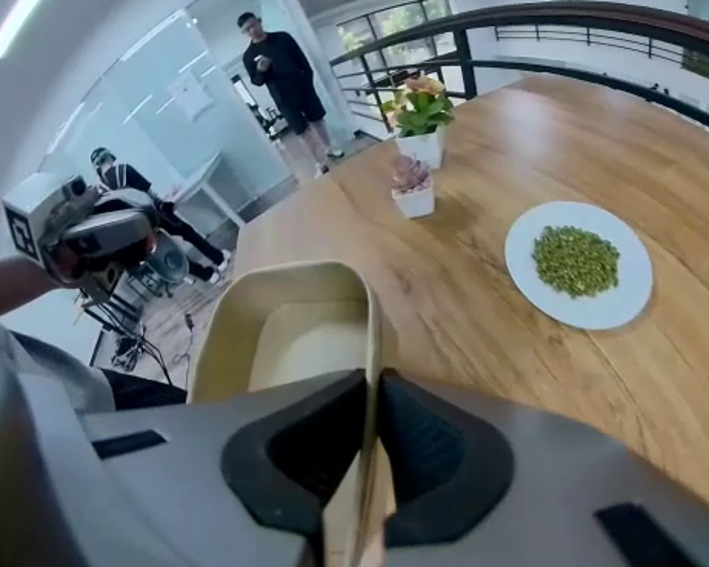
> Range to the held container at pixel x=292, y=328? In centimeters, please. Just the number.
16.1
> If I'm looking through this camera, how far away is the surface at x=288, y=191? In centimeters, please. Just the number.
252.4
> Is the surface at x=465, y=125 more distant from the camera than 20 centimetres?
yes
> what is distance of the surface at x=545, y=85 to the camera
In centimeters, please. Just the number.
34.9
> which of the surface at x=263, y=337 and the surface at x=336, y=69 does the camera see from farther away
surface at x=336, y=69
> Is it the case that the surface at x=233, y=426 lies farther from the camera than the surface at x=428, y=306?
no
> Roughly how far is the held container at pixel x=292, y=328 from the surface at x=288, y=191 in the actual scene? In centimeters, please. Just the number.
269.9
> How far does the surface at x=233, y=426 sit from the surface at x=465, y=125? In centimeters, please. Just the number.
54.8
